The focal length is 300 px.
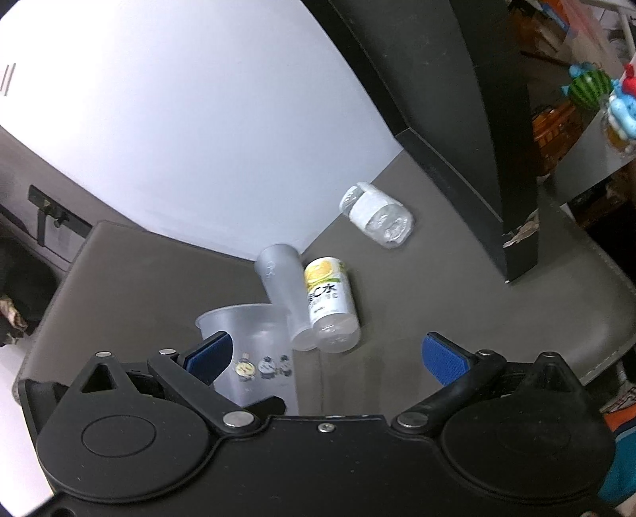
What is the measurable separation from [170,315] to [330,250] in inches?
10.85

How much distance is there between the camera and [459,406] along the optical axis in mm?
63

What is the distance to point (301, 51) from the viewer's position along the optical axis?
1.131ft

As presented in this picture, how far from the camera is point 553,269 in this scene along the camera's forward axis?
0.213 meters

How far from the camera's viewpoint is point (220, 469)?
0.044 metres

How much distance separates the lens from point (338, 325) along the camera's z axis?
1.189 feet

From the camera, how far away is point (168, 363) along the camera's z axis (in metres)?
0.082

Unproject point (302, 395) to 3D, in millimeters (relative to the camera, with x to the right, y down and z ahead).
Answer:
(-33, 167, 381)

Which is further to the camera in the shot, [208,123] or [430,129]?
[208,123]

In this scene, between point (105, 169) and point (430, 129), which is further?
point (105, 169)

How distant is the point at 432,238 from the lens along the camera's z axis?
0.344m

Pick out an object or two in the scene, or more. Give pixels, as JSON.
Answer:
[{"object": "white-labelled clear bottle", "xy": [376, 217]}]

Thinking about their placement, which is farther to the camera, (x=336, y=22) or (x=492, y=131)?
(x=336, y=22)

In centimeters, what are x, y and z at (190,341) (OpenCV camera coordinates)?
(-19.1, 9.6, 37.8)

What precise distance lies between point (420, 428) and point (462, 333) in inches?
9.36

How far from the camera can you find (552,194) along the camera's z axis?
25.3 centimetres

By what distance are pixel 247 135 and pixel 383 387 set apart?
0.420 meters

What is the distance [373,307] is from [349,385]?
0.103 meters
